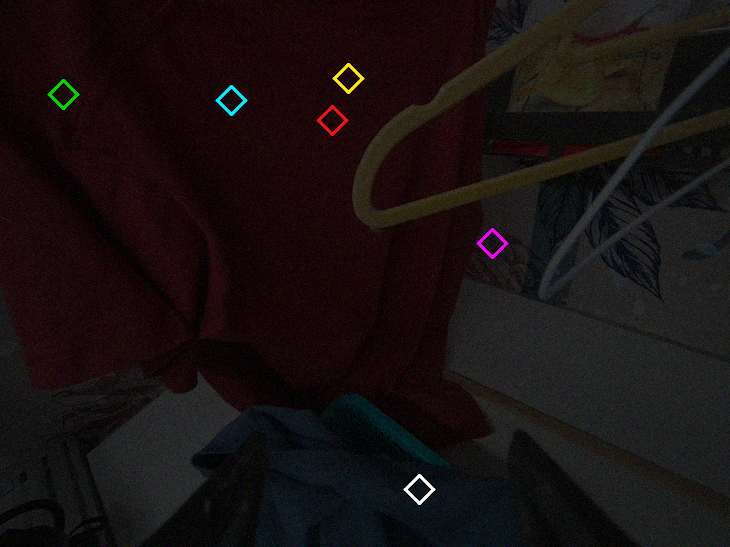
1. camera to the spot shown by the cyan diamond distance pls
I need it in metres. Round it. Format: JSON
{"estimate_m": 0.25}
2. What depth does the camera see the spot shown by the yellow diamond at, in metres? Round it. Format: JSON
{"estimate_m": 0.27}
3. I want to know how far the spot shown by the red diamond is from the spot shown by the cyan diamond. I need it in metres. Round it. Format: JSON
{"estimate_m": 0.08}
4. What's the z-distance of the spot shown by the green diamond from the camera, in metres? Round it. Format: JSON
{"estimate_m": 0.21}
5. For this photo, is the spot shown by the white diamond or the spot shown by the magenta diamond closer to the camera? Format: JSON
{"estimate": "spot shown by the white diamond"}
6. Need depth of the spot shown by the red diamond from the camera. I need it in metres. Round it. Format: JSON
{"estimate_m": 0.29}
